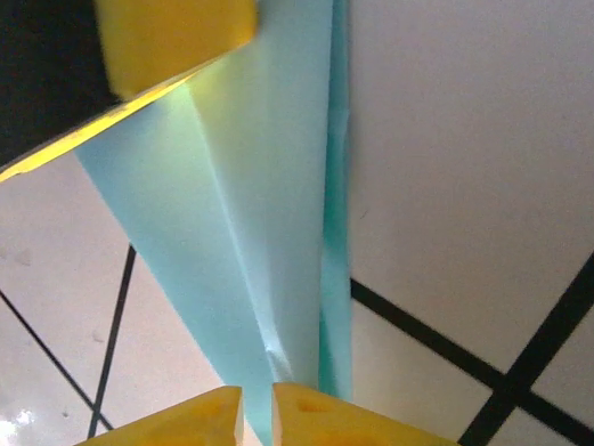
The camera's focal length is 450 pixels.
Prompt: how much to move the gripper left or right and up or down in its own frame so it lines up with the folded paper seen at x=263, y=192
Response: right by 0.002 metres, up by 0.036 metres

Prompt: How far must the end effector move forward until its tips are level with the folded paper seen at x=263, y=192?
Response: 0.030 metres

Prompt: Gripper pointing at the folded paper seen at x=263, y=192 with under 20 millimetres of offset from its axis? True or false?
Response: false

